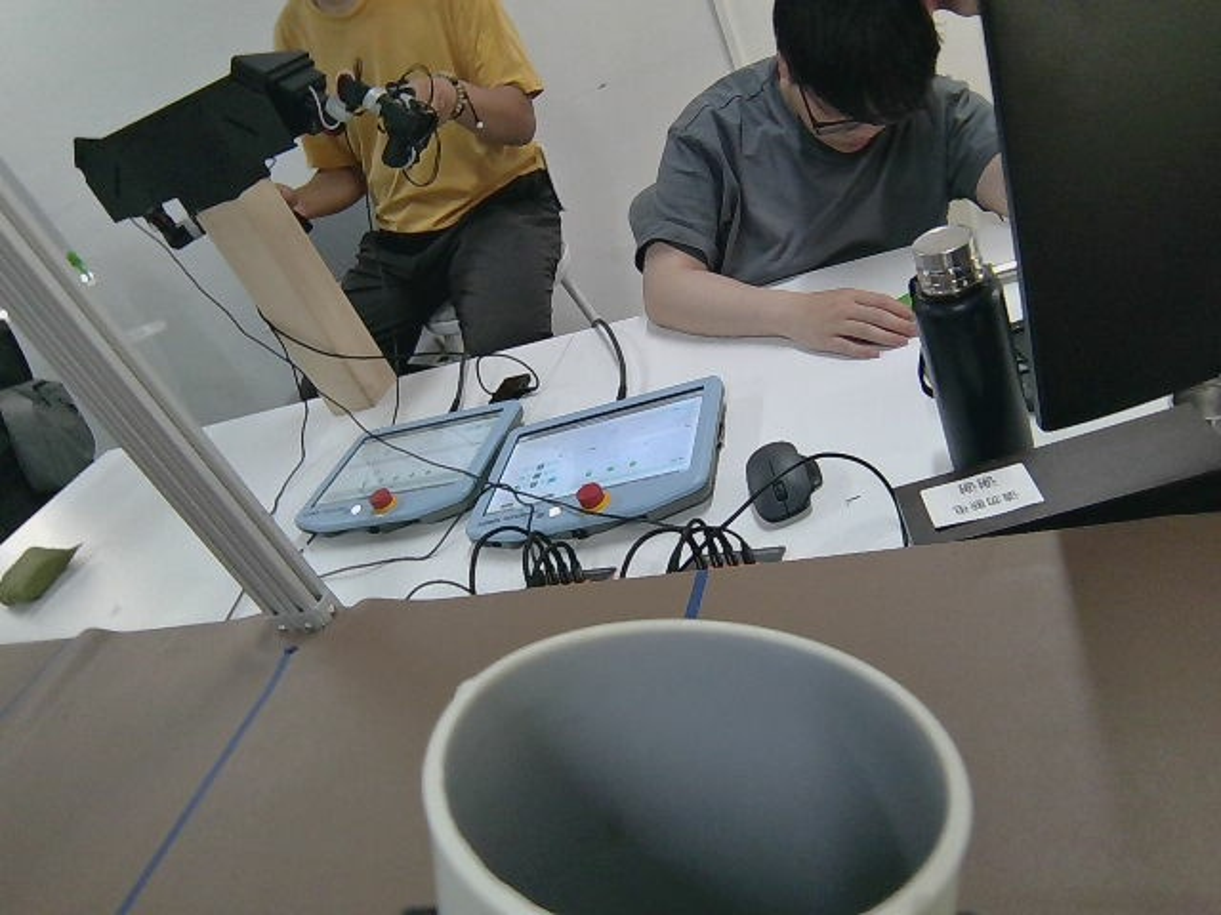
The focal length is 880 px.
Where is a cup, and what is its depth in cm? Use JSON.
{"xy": [645, 767], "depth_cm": 17.5}
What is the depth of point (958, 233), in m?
0.687
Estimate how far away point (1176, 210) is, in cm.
51.3
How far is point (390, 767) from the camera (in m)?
0.652
